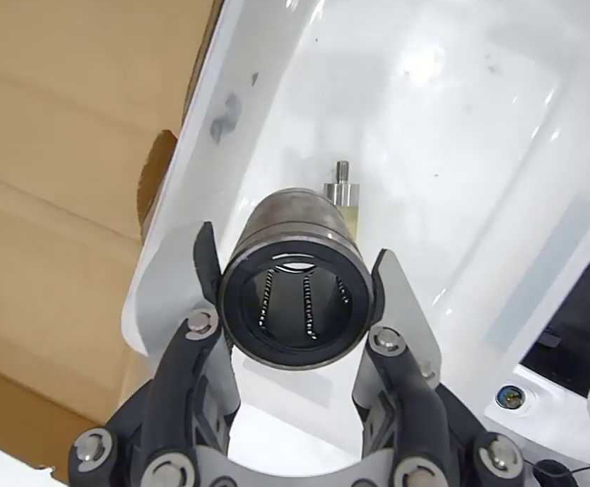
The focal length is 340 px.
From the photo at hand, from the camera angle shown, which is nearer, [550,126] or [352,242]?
[352,242]

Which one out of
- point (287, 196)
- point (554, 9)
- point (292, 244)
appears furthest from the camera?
point (554, 9)

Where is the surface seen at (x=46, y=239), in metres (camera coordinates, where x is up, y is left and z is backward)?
(0.003, 0.225, -0.293)

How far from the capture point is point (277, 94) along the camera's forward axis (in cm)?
23.8

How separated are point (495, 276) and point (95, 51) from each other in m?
0.315

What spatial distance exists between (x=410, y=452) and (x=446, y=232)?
21.1 centimetres

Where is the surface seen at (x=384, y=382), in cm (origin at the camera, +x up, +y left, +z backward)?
(-3.3, -2.1, -8.0)

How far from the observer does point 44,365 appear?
12.61 inches

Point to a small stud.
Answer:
(342, 197)

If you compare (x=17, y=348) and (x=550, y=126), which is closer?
(x=550, y=126)

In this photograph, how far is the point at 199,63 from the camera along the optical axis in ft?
0.499

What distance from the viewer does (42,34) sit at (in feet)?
0.688

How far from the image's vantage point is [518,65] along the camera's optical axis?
0.726 feet

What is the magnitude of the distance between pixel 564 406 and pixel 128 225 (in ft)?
2.634

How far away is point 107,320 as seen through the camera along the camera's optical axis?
11.83 inches

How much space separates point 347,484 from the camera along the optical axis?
0.060m

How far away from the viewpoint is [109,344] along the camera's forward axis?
1.003ft

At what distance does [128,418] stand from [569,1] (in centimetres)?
32.3

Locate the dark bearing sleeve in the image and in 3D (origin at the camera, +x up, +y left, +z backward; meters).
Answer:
(294, 218), at (0.008, 0.000, -0.111)
